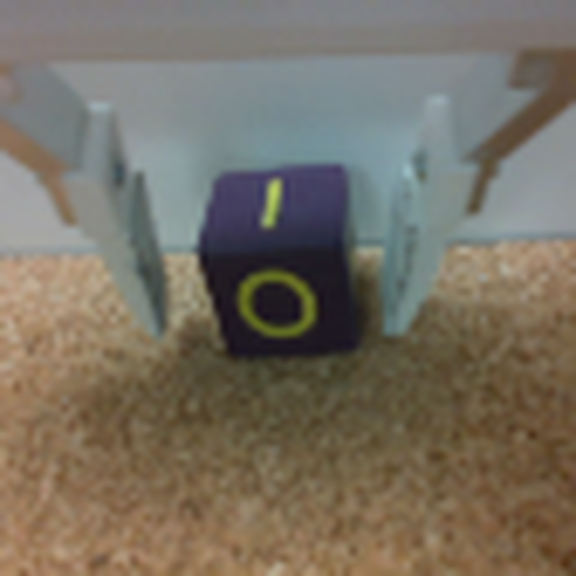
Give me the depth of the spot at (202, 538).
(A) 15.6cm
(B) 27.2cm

(A)

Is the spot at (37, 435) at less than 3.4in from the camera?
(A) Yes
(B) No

(B)

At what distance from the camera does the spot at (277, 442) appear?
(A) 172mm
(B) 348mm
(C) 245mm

(A)

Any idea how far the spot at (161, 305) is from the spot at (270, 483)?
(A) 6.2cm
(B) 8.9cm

(A)

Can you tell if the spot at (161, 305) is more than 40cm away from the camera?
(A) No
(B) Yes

(A)

